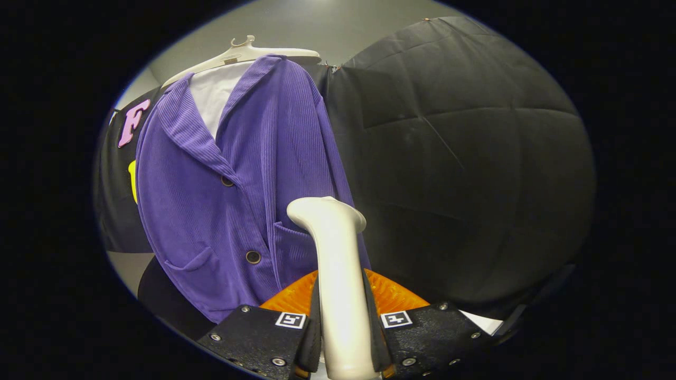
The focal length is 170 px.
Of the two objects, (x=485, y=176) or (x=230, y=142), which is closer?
(x=230, y=142)

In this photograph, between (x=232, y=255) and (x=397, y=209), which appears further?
(x=397, y=209)

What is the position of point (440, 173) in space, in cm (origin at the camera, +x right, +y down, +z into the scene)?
(31.7, -8.7, 49.0)

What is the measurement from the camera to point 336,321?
7.9cm

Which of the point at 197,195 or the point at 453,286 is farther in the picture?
the point at 453,286

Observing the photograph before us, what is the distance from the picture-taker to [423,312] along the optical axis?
0.060 metres

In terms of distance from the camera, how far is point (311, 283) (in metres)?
0.114

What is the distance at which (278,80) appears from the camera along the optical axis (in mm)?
200

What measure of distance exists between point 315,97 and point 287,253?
0.284 metres

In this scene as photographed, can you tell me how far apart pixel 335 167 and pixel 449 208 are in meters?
0.427

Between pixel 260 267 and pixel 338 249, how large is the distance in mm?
151

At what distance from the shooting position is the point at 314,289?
0.105 meters

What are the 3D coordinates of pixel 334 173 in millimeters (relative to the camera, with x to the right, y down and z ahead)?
(-12, -41, 268)

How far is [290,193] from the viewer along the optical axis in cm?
22.9

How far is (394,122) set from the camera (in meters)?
0.607

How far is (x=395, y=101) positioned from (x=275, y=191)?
0.630 meters

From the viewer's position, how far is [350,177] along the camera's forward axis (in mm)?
937

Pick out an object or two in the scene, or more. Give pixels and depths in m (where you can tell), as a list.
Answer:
- white hanger (247,53)
- white inner garment (210,100)
- purple corduroy jacket (237,174): 0.196 m
- white garment steamer (335,263): 0.120 m
